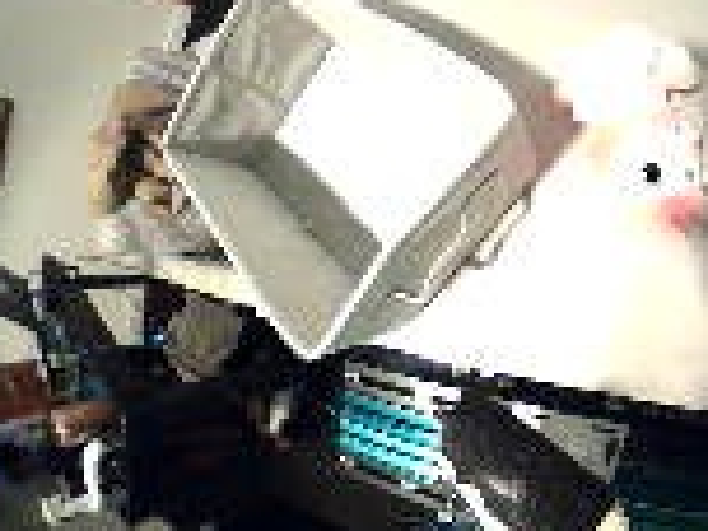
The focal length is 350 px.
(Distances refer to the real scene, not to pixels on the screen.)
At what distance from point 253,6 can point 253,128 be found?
0.164 metres

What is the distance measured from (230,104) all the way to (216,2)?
8.595ft

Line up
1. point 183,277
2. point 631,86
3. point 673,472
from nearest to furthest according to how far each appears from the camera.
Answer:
1. point 631,86
2. point 673,472
3. point 183,277

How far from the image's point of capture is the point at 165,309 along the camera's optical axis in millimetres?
2300

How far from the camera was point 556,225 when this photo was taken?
30.6cm

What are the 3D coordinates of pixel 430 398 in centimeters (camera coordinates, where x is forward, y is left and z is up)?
(42.1, -9.7, -16.8)

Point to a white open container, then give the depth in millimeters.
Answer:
[342,160], 438 millimeters

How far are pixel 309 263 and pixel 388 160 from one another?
14.9cm

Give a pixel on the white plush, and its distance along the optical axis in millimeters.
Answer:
[677,170], 190 millimeters

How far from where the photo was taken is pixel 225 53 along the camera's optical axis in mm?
364

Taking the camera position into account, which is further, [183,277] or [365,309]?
[183,277]

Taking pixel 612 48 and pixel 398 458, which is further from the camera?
pixel 398 458

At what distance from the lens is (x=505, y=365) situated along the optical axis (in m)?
0.330

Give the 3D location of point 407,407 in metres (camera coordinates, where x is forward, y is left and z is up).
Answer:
(0.447, -0.071, -0.191)

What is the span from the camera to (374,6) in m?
0.425

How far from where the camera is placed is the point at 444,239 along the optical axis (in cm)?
27.4

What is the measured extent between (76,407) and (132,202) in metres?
0.598

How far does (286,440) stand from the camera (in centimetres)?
115.0

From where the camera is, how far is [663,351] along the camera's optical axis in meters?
0.244
